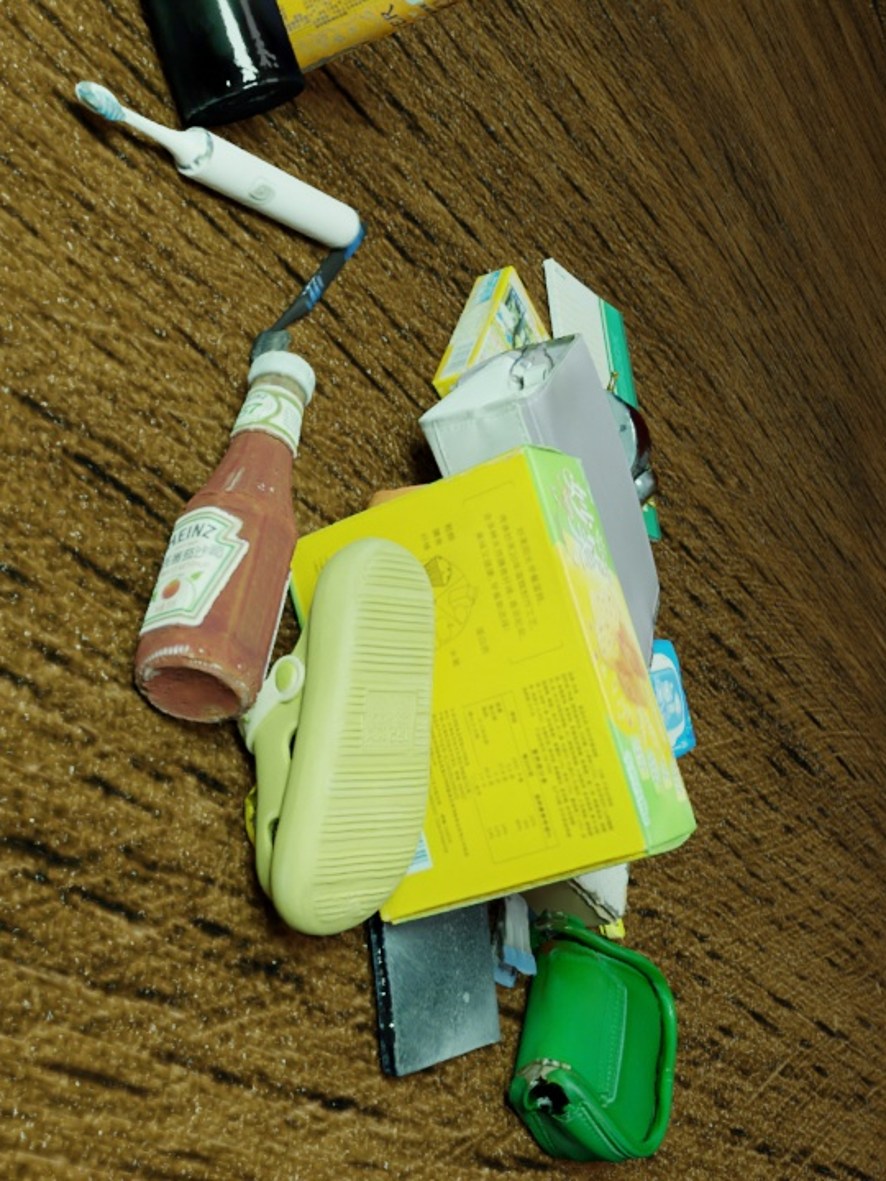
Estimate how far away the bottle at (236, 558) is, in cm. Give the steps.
Edge pixels: (278, 350), (186, 720)
True size ≈ 18.5 cm
Size in pixels = √((278 − 186)² + (720 − 350)²) = 381 px
Focal length ≈ 1510 px
Depth = focal length × true size / size in pixels = 1510 × 18.5 / 381 = 73.3 cm
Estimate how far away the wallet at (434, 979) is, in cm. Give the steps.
Edge pixels: (427, 916), (440, 1062)
True size ≈ 8.1 cm
Size in pixels = √((440 − 427)² + (1062 − 916)²) = 147 px
Depth = focal length × true size / size in pixels = 1510 × 8.1 / 147 = 83.2 cm
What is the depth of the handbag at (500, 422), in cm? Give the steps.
Edge pixels: (420, 417), (655, 627)
True size ≈ 20.0 cm
Size in pixels = √((655 − 420)² + (627 − 417)²) = 315 px
Depth = focal length × true size / size in pixels = 1510 × 20.0 / 315 = 95.9 cm
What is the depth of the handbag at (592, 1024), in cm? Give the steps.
Edge pixels: (570, 916), (570, 1159)
True size ≈ 14.7 cm
Size in pixels = 1159 − 916 = 243 px
Depth = focal length × true size / size in pixels = 1510 × 14.7 / 243 = 91.3 cm
